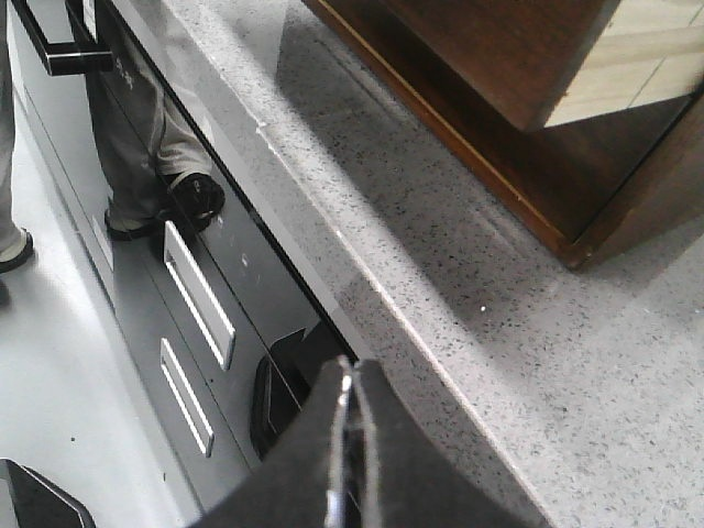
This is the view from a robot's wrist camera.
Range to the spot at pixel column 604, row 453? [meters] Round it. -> around 0.24m
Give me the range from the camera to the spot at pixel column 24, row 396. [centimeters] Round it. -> around 104cm
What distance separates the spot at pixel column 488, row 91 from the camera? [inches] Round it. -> around 8in
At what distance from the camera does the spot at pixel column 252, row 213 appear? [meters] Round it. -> around 0.41m
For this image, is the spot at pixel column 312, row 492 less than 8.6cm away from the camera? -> yes
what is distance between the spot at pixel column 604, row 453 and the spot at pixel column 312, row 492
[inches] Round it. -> around 9in
